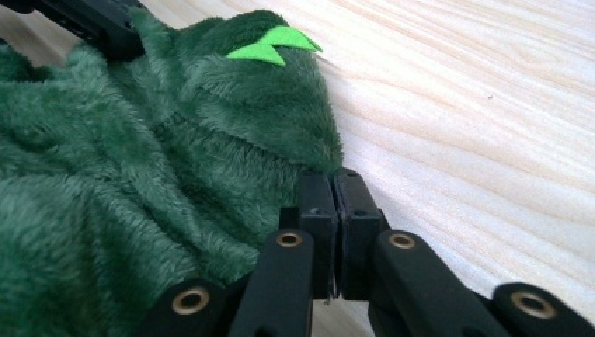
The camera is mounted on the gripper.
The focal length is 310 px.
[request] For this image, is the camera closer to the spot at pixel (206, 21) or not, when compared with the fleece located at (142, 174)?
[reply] no
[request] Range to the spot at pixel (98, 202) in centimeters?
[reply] Along the camera's viewing axis, the spot at pixel (98, 202) is 7.6cm out.
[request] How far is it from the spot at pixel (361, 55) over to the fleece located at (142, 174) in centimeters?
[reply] The segment joining the spot at pixel (361, 55) and the fleece located at (142, 174) has a length of 11.6cm.
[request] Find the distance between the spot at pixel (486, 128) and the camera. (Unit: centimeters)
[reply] From the viewpoint of this photo, the spot at pixel (486, 128) is 12.7cm away.
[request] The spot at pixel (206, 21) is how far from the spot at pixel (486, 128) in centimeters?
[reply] The straight-line distance between the spot at pixel (486, 128) and the spot at pixel (206, 21) is 12.0cm.
